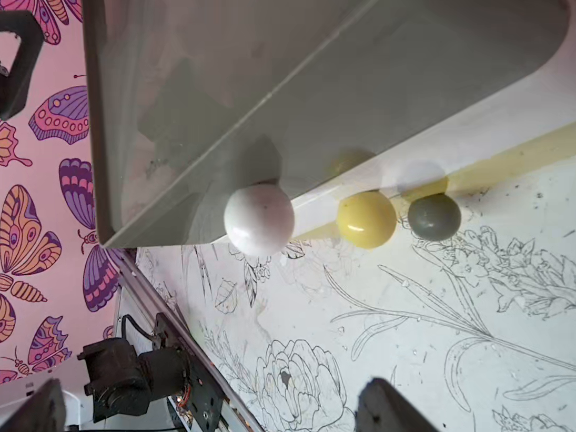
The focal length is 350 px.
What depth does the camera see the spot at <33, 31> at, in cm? 16.8 cm
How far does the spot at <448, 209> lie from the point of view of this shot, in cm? 23.8 cm
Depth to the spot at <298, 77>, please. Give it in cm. 7.5 cm
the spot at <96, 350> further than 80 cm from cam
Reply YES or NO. NO
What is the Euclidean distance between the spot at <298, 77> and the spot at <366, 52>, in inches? 0.5 in
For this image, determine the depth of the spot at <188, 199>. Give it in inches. 5.4 in
